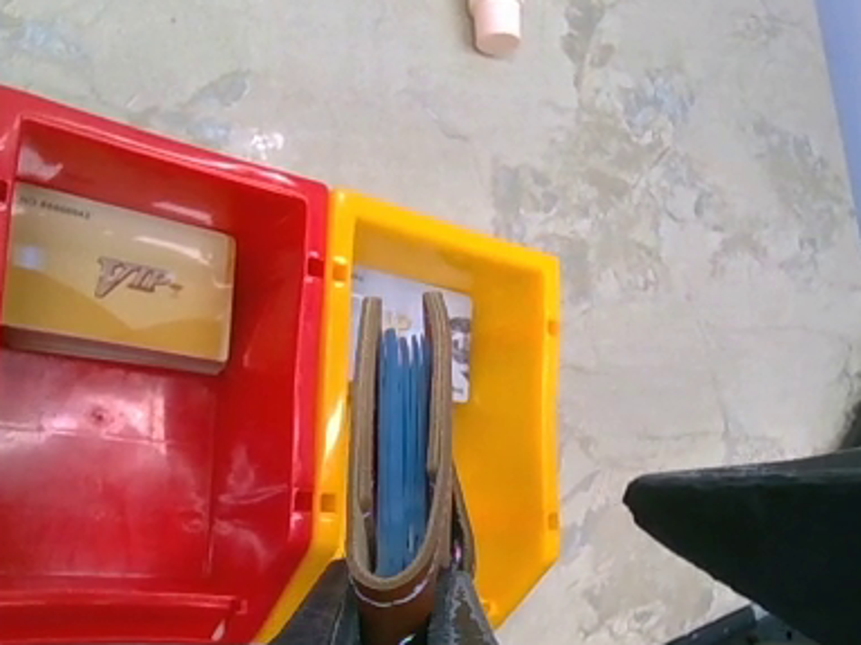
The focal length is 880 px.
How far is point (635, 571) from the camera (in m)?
0.525
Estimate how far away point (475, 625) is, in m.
0.112
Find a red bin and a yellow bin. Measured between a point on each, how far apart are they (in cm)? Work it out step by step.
Red bin: at (127, 500), depth ~ 35.5 cm
Yellow bin: at (506, 459), depth ~ 40.6 cm
Gap in the image plane ~ 15.8 cm
Depth gap = 40.6 - 35.5 = 5.1 cm
Straight-line distance = sqrt(gap in the image plane**2 + depth gap**2) = sqrt(15.8**2 + 5.1**2) = 16.6 cm
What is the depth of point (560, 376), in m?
0.506
